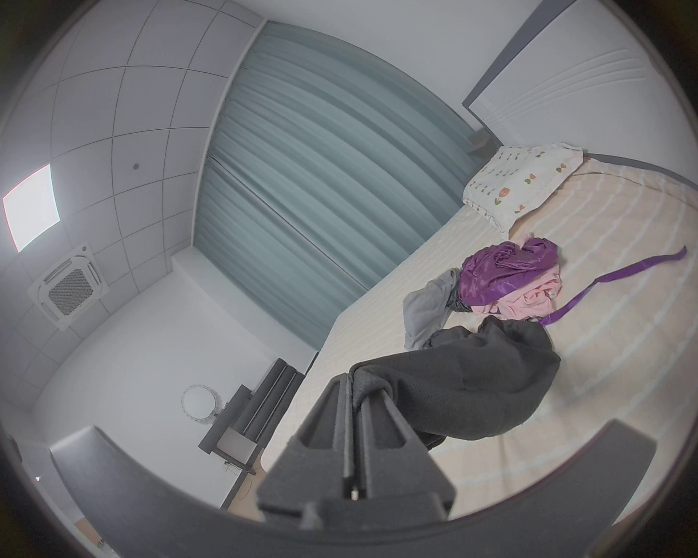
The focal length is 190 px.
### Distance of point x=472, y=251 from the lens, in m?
0.68 metres

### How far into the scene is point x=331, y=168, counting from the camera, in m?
1.49 metres

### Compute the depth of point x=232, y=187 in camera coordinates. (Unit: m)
1.86 metres

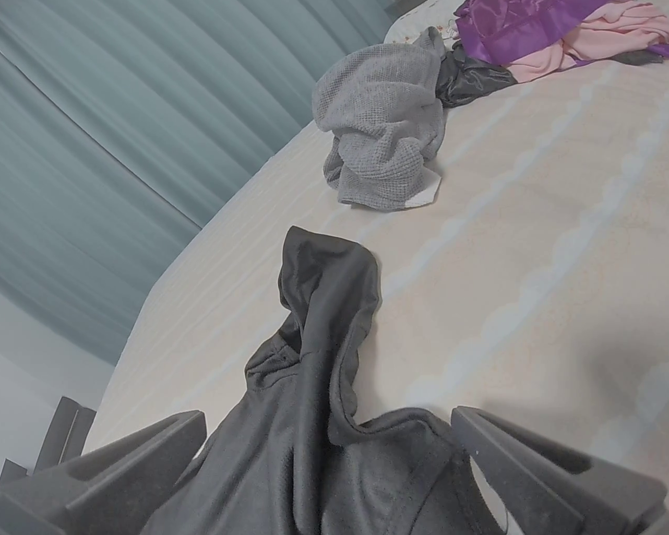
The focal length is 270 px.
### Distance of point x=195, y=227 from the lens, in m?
1.43 metres

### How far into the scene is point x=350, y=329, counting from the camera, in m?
0.18 metres

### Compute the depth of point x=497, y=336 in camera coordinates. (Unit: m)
0.12 metres

